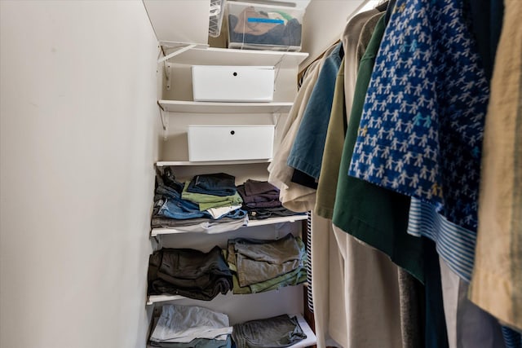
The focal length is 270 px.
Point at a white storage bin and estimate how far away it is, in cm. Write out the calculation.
Position in the image: (230, 143)
Opposite edges: (188, 143), (273, 141)
Apparent size = √((273 − 188)² + (143 − 141)²) = 85 px
Actual size ≈ 36.2 cm
Depth = focal length × actual size / apparent size = 270 × 36.2 / 85 = 115.0 cm
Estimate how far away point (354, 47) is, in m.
0.538
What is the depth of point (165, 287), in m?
1.053
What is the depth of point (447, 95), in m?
0.402
